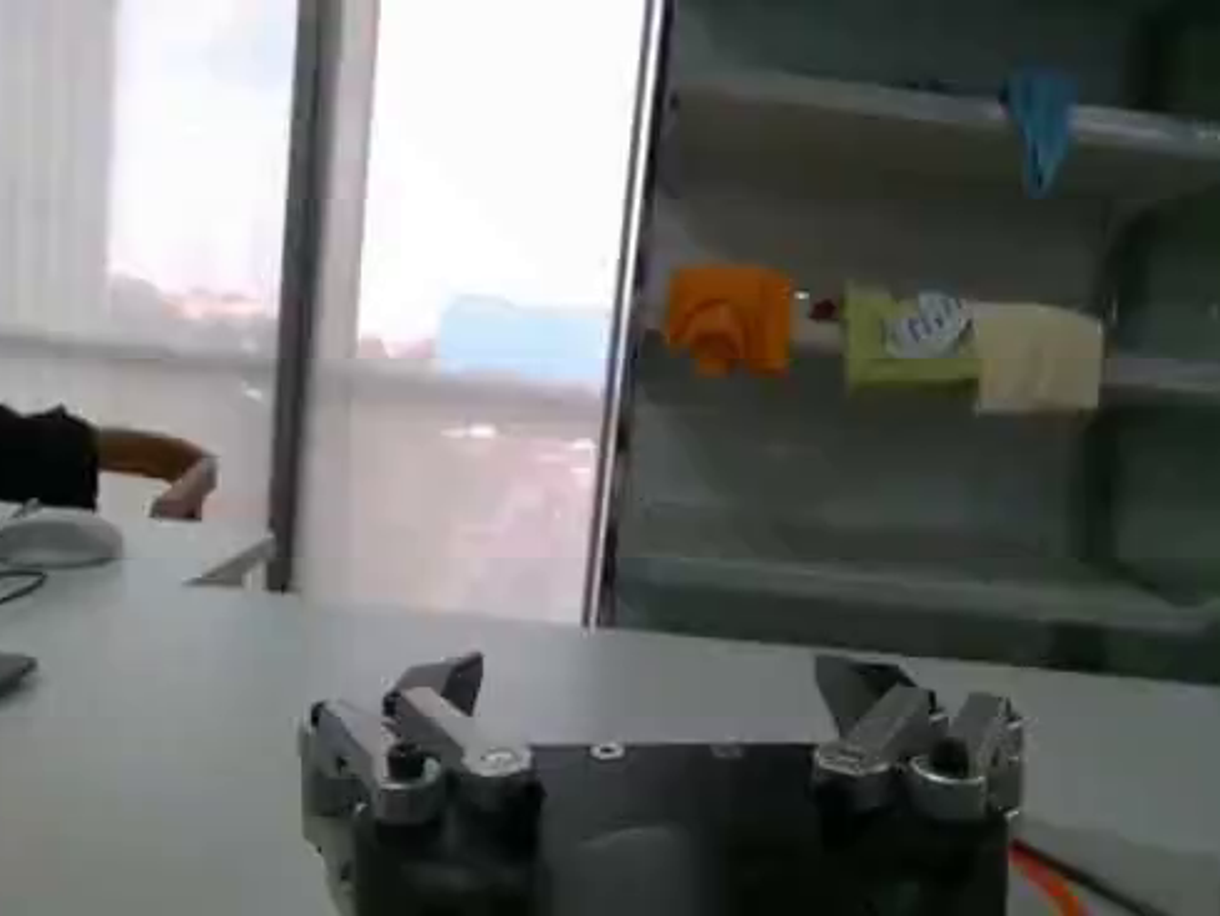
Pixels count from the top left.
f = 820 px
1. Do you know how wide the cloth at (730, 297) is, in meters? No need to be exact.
Around 0.17m, I'd say.
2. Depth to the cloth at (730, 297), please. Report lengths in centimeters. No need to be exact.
I'd say 116cm.
